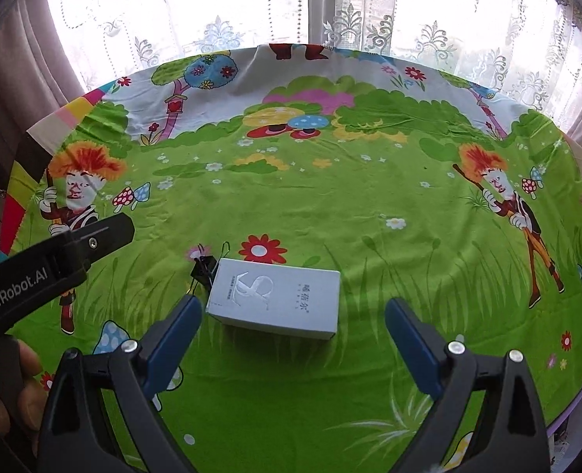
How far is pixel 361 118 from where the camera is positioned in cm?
30.4

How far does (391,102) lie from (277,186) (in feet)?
0.817

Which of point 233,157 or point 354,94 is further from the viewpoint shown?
point 354,94

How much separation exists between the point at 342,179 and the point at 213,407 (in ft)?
0.797

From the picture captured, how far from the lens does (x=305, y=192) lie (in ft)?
0.778

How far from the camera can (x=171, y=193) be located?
0.801 ft

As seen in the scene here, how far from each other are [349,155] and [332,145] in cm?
2.6

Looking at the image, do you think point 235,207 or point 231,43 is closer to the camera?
point 235,207

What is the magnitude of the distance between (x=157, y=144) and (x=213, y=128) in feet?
0.304

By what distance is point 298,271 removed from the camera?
155mm

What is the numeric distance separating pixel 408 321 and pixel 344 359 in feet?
0.295

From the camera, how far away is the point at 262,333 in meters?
0.168

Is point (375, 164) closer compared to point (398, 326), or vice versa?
point (398, 326)

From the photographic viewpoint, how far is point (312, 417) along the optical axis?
0.135 metres

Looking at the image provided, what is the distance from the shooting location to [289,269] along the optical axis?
156 millimetres

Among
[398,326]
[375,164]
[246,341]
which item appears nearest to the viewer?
[398,326]

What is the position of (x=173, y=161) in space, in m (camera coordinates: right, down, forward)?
(-0.153, -0.097, 0.275)

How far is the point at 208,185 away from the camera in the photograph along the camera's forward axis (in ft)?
0.809

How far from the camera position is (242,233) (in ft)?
0.702

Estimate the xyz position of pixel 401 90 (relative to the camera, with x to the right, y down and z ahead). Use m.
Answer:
(0.190, -0.251, 0.325)

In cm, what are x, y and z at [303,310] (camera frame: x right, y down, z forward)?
(0.7, 4.6, 14.2)

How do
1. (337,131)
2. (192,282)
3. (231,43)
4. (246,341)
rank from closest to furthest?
(246,341)
(192,282)
(337,131)
(231,43)

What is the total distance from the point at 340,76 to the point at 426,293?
36.6 cm
